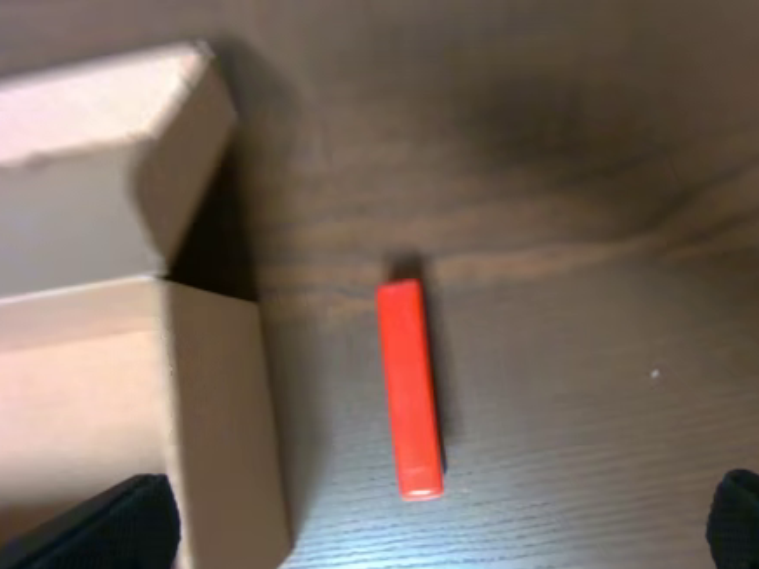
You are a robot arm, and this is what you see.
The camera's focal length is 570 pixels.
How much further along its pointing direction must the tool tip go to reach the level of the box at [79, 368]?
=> approximately 0.196 metres
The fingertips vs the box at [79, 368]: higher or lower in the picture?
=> lower
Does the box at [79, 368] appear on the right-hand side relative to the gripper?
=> no
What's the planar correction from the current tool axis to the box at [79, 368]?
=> 0.200 metres to the left and 0.087 metres down
